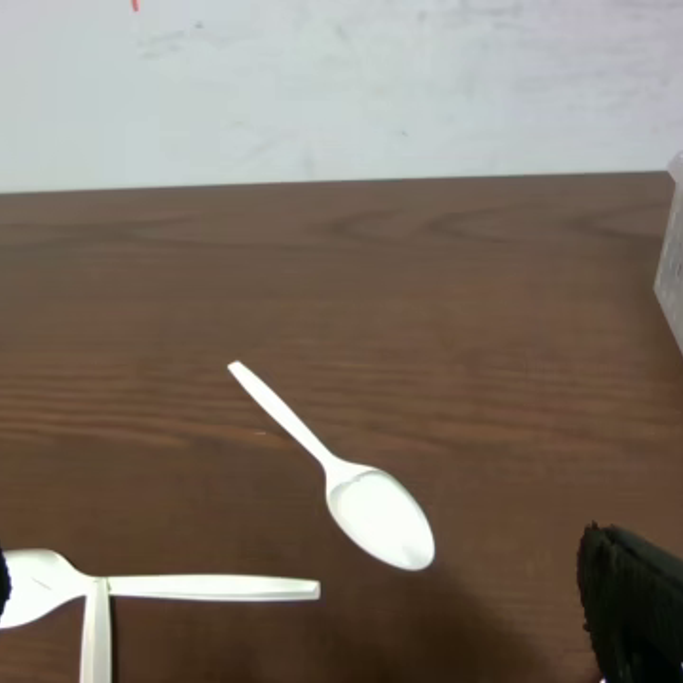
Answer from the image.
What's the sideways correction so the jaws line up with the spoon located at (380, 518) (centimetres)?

Best guess: 4 cm to the right.

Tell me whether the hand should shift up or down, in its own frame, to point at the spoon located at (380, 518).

Move down.

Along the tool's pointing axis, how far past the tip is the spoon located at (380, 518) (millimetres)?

145 mm in the pointing direction.

